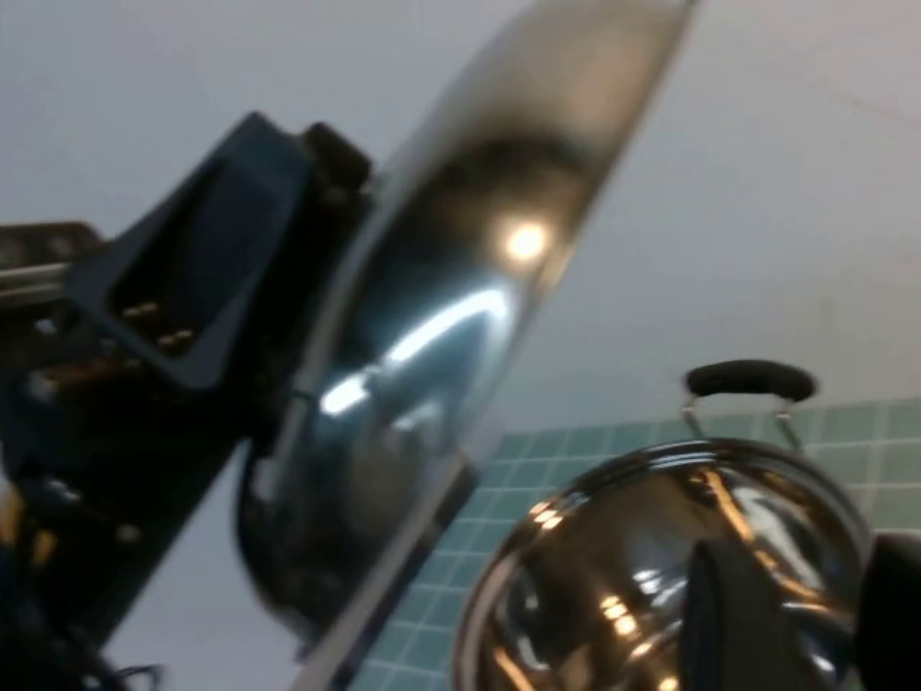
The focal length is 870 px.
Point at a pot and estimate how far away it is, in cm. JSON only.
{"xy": [577, 603], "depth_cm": 55.3}
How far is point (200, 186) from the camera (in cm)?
22.3
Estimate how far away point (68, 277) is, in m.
0.22
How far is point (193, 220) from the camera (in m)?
0.22
